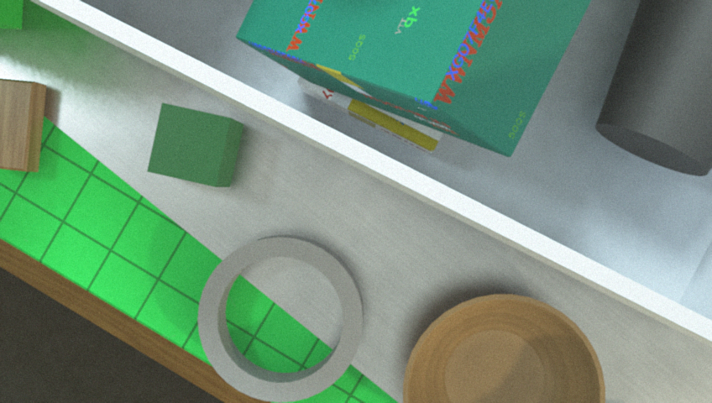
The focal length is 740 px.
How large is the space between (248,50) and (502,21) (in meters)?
0.223

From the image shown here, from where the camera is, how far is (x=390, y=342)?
46.6cm

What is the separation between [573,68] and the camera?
0.456m

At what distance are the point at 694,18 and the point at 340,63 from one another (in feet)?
0.626

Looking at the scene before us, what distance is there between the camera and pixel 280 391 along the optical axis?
444mm

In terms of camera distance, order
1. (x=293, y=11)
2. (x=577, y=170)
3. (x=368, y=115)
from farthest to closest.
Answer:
(x=577, y=170)
(x=368, y=115)
(x=293, y=11)

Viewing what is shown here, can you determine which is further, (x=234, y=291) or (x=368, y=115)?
(x=234, y=291)

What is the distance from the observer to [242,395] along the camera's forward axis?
1.198 meters

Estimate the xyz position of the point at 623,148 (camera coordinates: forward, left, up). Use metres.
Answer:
(0.438, -0.159, 0.032)

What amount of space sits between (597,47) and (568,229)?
0.373ft

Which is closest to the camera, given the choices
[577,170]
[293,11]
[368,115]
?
[293,11]

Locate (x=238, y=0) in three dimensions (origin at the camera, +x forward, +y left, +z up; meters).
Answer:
(0.462, 0.074, 0.126)

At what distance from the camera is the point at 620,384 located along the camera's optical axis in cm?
46.1

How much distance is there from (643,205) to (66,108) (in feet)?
1.203

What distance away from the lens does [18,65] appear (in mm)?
470

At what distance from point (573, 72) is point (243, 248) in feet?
0.751

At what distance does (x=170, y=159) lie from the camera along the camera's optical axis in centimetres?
42.7

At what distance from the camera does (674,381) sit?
46.0 centimetres

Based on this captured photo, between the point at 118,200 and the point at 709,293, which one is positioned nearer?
the point at 709,293

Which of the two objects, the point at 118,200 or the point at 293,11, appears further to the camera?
the point at 118,200

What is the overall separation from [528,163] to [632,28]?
0.323 ft

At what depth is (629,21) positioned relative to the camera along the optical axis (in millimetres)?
454

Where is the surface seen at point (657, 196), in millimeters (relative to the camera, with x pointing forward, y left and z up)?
(455, -186, 3)
